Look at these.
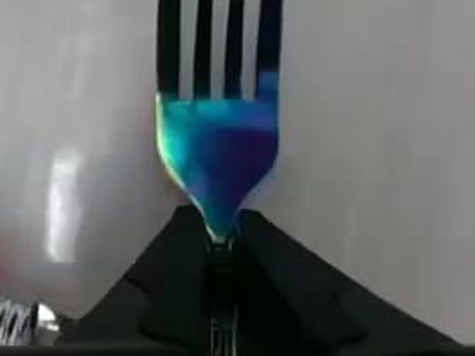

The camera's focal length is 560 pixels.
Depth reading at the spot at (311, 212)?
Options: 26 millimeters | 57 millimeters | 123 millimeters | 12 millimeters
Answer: 123 millimeters
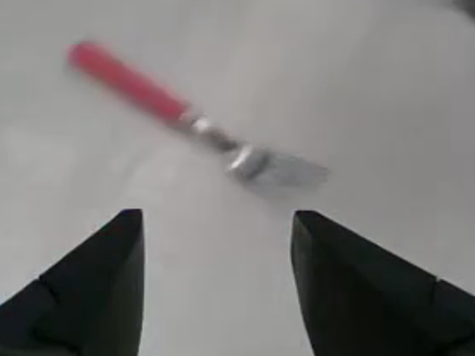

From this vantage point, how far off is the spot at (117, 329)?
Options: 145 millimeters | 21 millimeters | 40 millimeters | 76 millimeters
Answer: 76 millimeters
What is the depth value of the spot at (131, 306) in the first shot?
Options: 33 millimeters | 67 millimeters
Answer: 67 millimeters
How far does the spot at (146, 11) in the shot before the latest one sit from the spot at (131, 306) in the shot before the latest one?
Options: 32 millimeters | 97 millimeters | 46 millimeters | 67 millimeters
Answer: 67 millimeters
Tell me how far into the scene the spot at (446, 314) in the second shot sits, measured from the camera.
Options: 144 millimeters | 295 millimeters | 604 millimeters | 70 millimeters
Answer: 70 millimeters
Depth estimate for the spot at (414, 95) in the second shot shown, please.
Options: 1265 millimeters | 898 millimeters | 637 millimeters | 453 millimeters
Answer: 453 millimeters
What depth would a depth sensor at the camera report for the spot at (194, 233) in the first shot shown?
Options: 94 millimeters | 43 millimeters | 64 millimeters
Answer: 94 millimeters
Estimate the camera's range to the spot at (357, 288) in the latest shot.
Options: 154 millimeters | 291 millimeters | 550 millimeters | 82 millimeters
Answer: 82 millimeters
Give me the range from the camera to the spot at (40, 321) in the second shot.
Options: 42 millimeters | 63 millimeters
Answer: 63 millimeters
